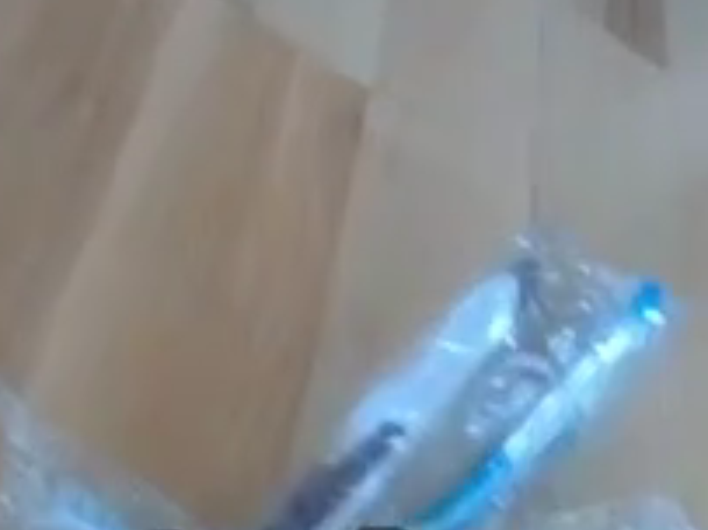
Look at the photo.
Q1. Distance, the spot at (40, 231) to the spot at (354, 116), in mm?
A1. 85 mm

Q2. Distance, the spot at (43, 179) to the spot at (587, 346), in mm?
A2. 112 mm

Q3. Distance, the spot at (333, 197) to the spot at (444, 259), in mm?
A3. 27 mm

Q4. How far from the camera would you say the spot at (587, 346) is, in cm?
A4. 23.1 cm

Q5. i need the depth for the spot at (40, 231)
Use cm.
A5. 17.7 cm

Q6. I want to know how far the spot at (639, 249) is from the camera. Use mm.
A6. 277 mm

